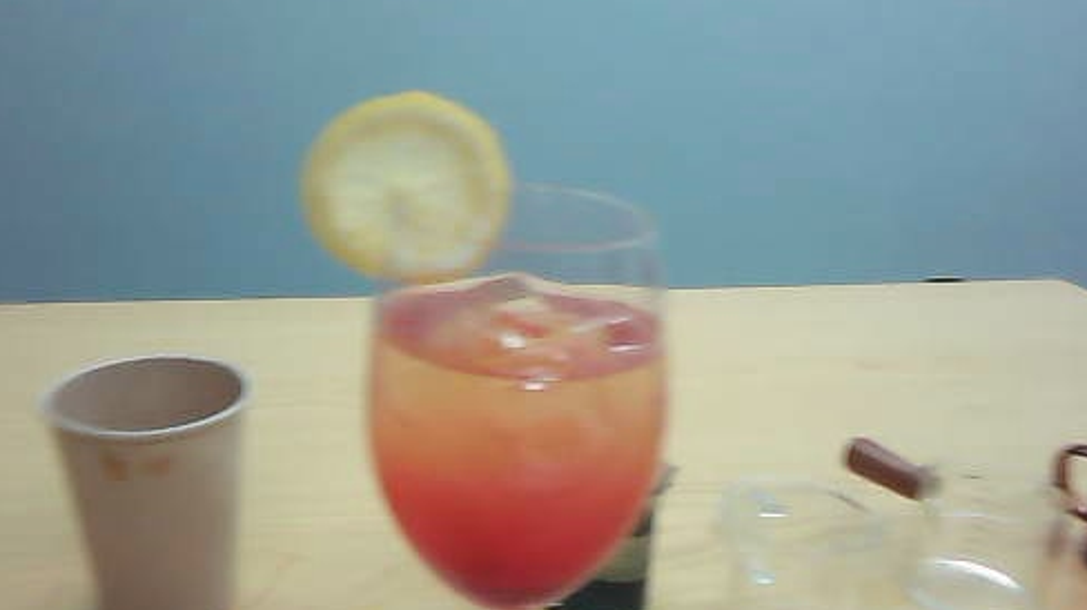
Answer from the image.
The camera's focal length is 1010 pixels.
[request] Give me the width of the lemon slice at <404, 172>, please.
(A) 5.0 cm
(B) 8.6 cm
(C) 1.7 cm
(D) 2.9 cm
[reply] A
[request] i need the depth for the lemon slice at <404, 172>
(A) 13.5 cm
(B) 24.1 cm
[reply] B
